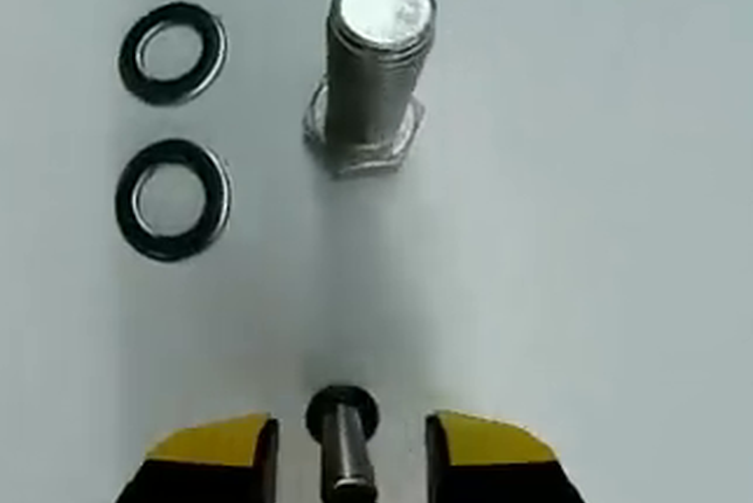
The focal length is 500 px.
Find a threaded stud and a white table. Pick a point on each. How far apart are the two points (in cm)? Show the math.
Threaded stud: at (375, 64), depth ~ 8.2 cm
White table: at (674, 228), depth ~ 13.9 cm
Difference across the image ~ 11.5 cm
Depth difference = 13.9 - 8.2 = 5.7 cm
Total distance = sqrt(difference across the image**2 + depth difference**2) = sqrt(11.5**2 + 5.7**2) = 12.8 cm
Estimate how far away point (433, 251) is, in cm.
13.8
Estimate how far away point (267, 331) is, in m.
0.134
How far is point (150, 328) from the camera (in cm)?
13.4
